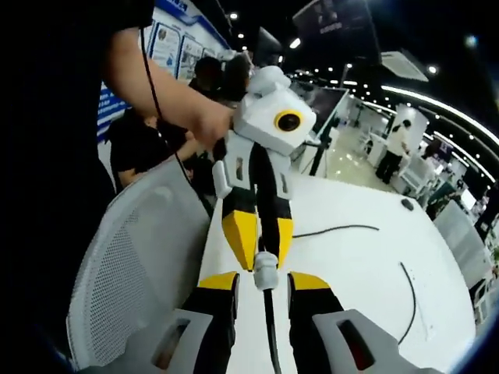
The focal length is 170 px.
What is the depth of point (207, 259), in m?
0.304
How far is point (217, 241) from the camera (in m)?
0.345
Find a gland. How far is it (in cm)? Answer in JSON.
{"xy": [264, 269], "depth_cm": 11.4}
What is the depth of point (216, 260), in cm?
30.6
